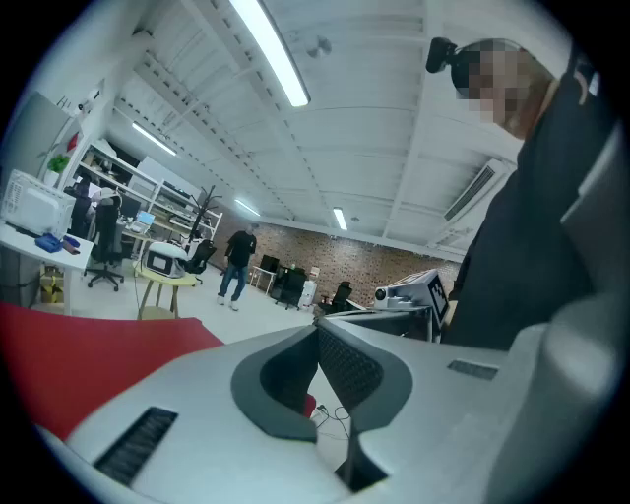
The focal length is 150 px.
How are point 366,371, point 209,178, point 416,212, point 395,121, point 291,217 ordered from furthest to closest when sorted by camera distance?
point 291,217 > point 209,178 > point 416,212 > point 395,121 > point 366,371

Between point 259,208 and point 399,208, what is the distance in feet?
14.20

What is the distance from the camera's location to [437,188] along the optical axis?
1.97 meters

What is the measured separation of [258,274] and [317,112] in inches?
187.36

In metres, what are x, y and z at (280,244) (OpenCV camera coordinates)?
(-1.258, -0.182, 5.042)

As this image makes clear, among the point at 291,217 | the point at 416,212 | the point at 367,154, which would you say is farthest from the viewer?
the point at 291,217

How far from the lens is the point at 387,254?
13.732ft

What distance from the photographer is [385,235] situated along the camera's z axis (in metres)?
4.15

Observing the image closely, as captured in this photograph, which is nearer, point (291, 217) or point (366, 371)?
point (366, 371)

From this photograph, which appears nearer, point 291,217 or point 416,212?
point 416,212

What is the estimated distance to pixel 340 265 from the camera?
4.41m

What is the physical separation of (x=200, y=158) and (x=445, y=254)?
719.6cm

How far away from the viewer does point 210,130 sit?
1.87 meters

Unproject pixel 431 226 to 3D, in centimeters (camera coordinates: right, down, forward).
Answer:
(278.8, -55.8, 307.4)

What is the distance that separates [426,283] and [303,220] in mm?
5025

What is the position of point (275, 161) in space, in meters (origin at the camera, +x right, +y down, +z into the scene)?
(-0.800, -1.702, 2.582)

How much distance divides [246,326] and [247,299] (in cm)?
133.0

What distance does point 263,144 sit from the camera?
215.0cm

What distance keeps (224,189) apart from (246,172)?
67.37 inches

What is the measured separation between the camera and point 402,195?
7.613 feet

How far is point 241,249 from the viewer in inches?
103.08

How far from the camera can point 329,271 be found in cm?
443.3

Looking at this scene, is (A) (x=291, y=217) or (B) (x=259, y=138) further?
(A) (x=291, y=217)
